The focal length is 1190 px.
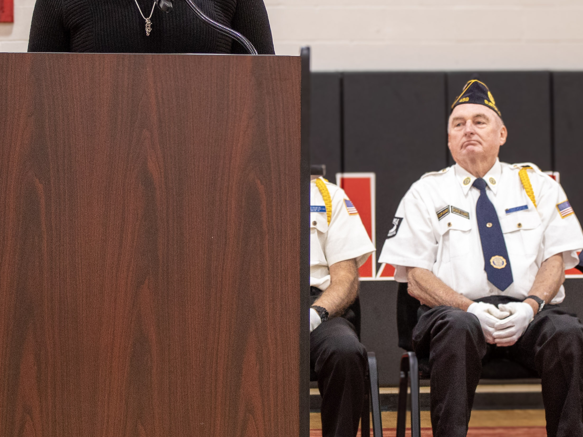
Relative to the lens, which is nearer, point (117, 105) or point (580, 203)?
point (117, 105)

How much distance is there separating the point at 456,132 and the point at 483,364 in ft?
2.62

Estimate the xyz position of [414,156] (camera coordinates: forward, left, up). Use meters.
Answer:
(6.28, -0.66, 0.33)

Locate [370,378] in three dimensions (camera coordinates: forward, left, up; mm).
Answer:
(3626, -242, -485)

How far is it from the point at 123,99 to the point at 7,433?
0.52 metres

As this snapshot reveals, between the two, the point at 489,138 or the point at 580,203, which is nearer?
the point at 489,138

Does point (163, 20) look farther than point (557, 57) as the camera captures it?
No

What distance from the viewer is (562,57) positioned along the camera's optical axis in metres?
6.51

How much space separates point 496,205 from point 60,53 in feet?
7.68

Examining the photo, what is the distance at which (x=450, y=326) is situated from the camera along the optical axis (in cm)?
351

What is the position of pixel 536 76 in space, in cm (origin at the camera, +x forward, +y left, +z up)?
(633, -132, 77)

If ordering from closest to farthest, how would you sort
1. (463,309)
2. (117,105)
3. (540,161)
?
(117,105)
(463,309)
(540,161)

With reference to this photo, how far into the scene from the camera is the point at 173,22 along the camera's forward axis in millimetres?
2046

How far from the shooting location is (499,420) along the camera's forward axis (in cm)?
588

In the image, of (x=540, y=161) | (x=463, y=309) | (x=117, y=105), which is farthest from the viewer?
(x=540, y=161)

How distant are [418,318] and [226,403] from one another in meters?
2.14

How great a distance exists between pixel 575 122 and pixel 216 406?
4880mm

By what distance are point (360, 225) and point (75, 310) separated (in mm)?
2194

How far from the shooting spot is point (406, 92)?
6.30 m

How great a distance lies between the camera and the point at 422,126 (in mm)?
6295

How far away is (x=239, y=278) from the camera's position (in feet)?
5.89

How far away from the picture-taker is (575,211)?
6362mm

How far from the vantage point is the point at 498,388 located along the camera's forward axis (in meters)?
6.32
